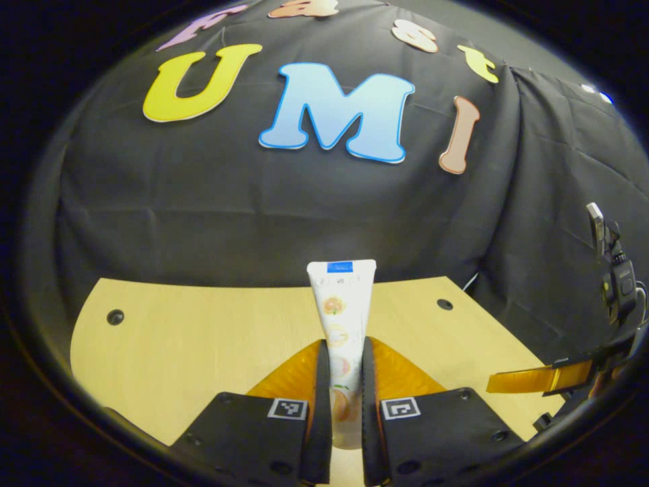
### need distance the spot at pixel (466, 253) to the toothpaste @ (343, 297)
(Unit: cm) No need to be exact.
approximately 92cm

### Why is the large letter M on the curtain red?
The letter M is blue, not red.

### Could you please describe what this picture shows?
A gripper holds a white tube decorated with fruit images in front of a light wooden table, with colorful letters mounted on a black curtain behind it.

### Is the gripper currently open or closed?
The gripper is closed around an object.

### How far off is the wooden desktop @ (196, 337) from whoever took this picture (cm)? No need to be exact.
approximately 36cm

